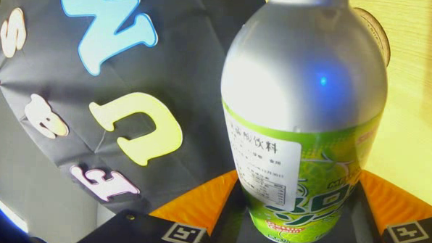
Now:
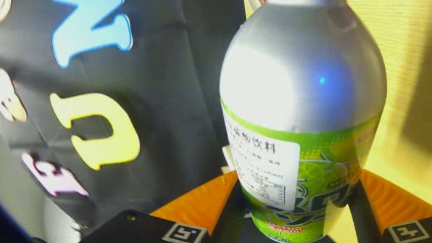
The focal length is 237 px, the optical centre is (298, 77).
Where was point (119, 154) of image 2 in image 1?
[164, 146]
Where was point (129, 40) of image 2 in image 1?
[154, 36]
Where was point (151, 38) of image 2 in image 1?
[175, 30]
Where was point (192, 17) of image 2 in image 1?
[210, 2]
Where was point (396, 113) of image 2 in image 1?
[431, 72]
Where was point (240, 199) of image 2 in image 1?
on the gripper
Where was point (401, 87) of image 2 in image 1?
[428, 45]
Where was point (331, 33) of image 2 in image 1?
moved
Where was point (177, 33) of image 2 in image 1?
[200, 20]
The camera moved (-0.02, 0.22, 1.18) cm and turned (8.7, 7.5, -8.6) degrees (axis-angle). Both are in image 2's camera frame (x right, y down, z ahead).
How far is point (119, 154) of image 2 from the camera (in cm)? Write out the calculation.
Same point in image 1: (164, 146)
Lens distortion: too large to triangulate
Depth by eye ≈ 59.5 cm
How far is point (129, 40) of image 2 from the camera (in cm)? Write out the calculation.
Same point in image 1: (154, 36)
Lens distortion: too large to triangulate
Depth by eye ≈ 56.4 cm
